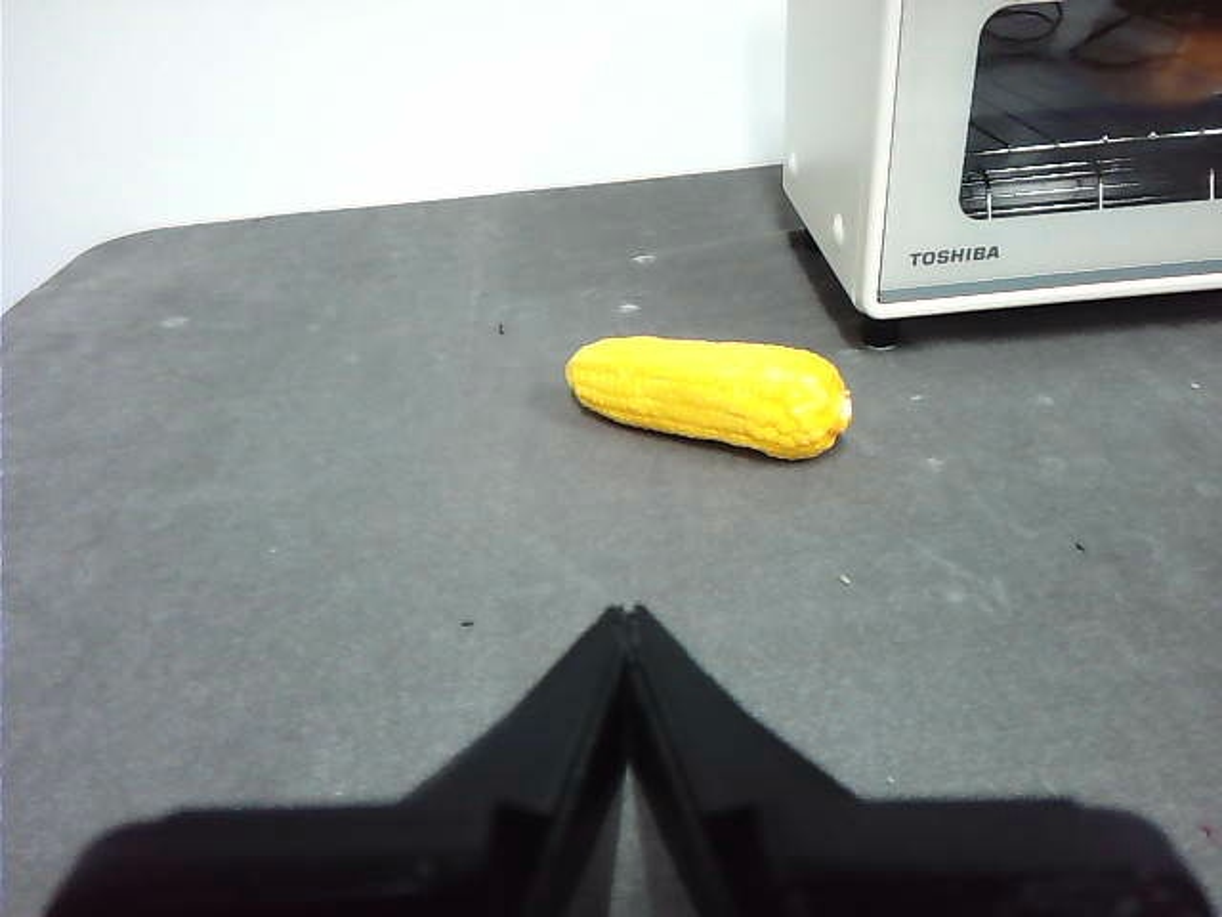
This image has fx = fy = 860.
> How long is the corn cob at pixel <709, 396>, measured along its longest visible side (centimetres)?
13.2 cm
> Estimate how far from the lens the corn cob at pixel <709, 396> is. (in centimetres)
35.7 cm
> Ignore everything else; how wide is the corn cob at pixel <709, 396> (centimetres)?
4.2 cm
